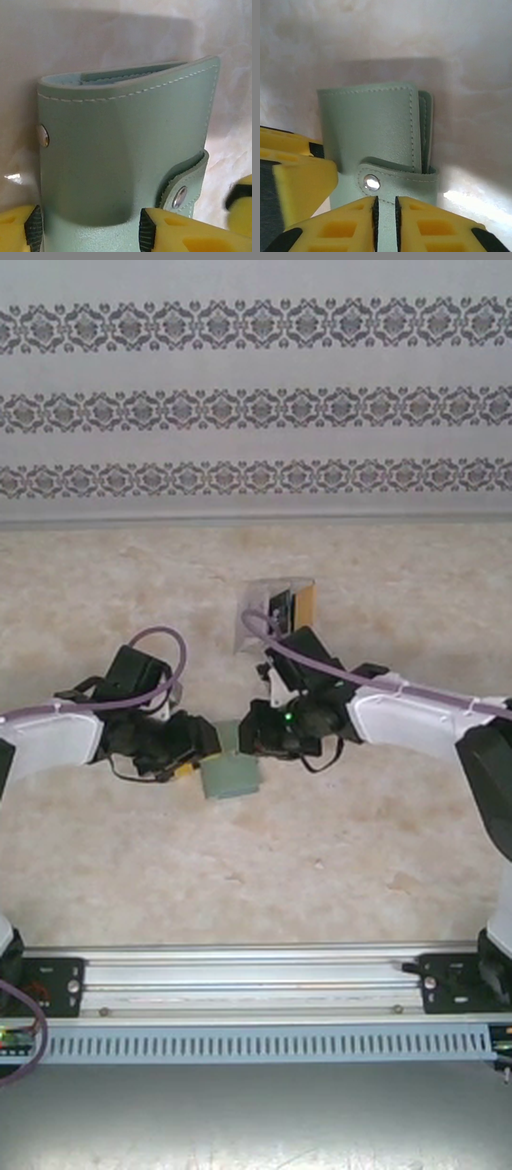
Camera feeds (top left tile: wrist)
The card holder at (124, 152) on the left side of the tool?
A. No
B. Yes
A
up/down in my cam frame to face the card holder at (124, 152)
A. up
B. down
A
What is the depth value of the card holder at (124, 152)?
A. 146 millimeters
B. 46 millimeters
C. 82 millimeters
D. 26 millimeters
C
